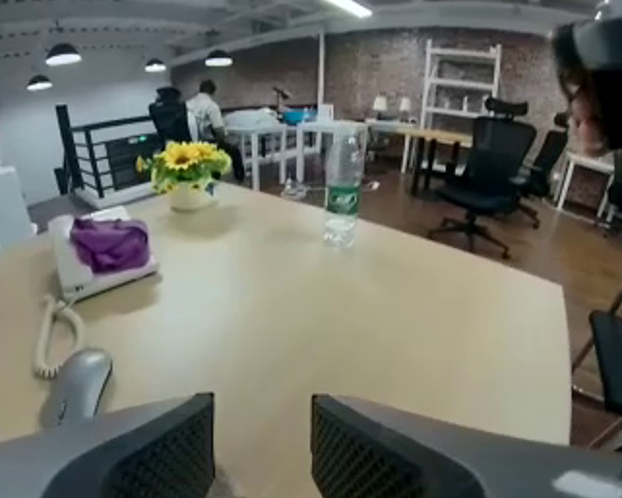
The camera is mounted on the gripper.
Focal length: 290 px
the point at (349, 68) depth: 455.4 cm
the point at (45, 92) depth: 327.5 cm
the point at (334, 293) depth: 43.5 cm
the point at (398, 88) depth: 433.6 cm
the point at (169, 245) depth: 53.3 cm
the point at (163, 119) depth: 221.7 cm
